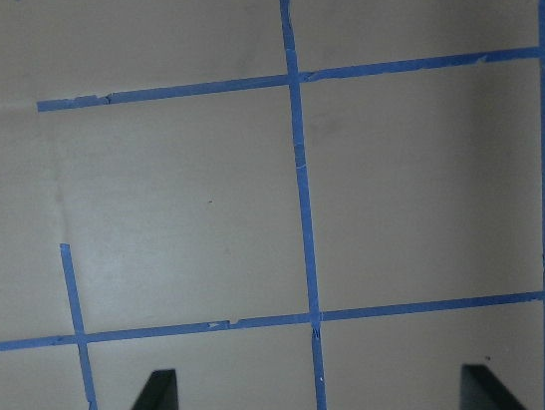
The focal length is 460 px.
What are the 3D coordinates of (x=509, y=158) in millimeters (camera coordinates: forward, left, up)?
(449, -232, 46)

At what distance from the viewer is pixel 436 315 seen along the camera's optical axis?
473 mm

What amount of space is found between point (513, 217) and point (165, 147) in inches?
13.86

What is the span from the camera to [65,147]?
0.463 metres

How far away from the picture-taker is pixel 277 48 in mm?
443

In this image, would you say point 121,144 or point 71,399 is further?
point 71,399

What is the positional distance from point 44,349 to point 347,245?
0.338 meters

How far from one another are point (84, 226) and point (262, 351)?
22.4cm

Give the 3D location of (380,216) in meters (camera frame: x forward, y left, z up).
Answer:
(0.461, -0.108, -0.012)

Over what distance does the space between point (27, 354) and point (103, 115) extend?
26.7 cm

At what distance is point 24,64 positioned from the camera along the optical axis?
0.453 meters

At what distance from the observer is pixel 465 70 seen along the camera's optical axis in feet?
1.440

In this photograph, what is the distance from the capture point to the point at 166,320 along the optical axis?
1.589ft

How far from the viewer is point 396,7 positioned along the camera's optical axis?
0.433m

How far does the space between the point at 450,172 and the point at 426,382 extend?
22.2cm

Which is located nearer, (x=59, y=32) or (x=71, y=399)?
(x=59, y=32)

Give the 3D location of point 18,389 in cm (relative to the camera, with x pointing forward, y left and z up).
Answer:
(50.1, 27.4, -19.9)

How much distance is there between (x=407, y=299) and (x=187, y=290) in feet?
0.740

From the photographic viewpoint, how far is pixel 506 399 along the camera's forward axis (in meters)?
0.119

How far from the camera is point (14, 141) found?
464 millimetres
